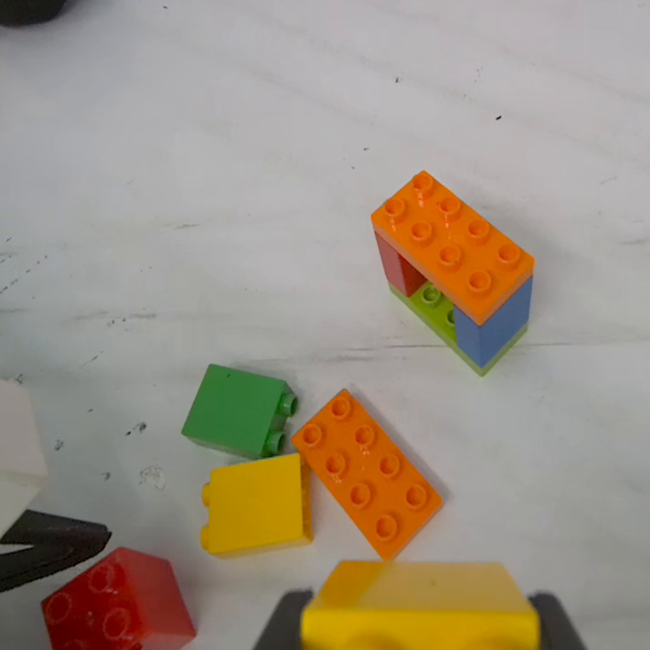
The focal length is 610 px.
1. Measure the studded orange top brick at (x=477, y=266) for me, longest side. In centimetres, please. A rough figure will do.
6
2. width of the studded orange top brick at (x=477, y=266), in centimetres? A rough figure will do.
3
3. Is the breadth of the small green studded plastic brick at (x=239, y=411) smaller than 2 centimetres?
Nope.
